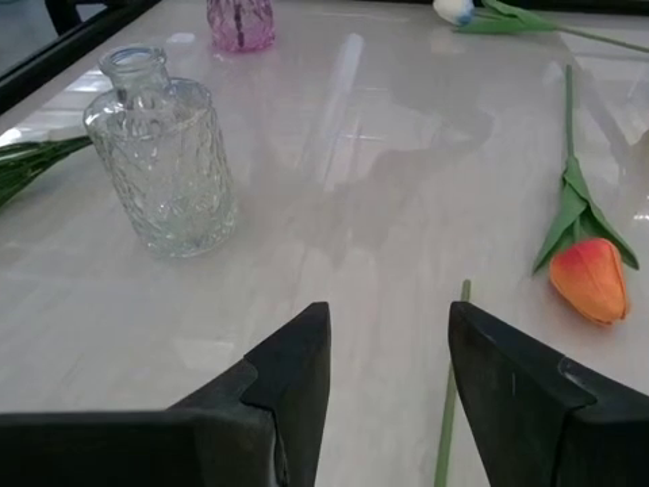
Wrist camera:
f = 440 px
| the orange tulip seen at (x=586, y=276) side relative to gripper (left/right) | Right. |
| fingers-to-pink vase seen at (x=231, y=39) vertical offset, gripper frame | 10.5 cm up. |
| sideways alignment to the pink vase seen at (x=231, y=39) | 13.3 cm to the left. |
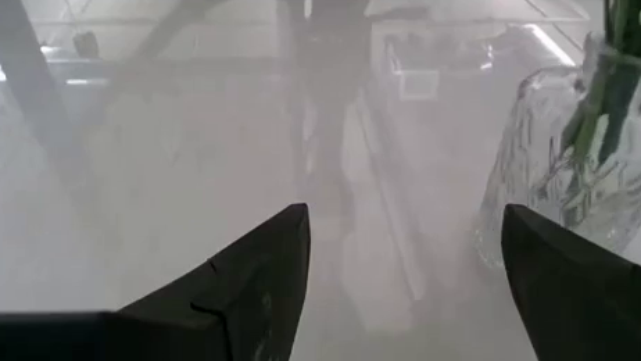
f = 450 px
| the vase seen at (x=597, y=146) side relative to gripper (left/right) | Right. |
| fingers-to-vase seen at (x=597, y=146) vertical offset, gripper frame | 0.4 cm up. |
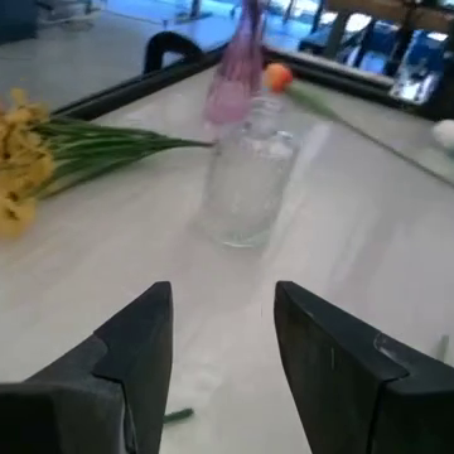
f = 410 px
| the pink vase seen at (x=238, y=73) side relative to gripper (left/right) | Right. |
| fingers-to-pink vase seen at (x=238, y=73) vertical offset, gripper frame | 6.6 cm up. |
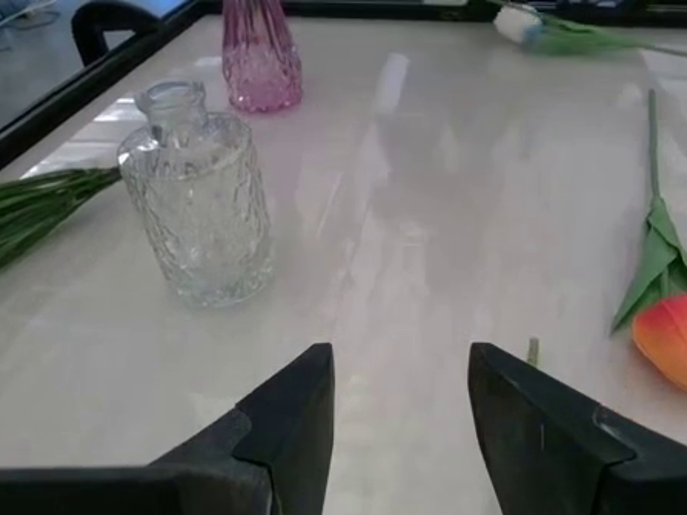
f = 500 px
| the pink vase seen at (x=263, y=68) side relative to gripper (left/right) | Left. |
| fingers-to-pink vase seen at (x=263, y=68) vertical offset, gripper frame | 8.2 cm up. |
